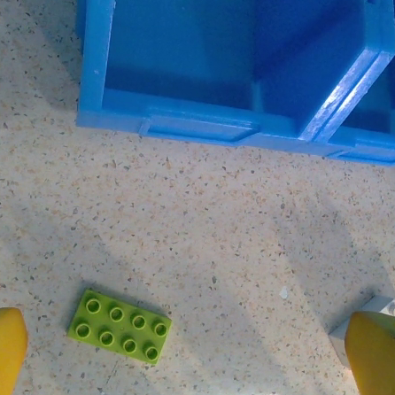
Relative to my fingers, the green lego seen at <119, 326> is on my left.
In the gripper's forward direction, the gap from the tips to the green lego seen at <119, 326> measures 9.5 centimetres.
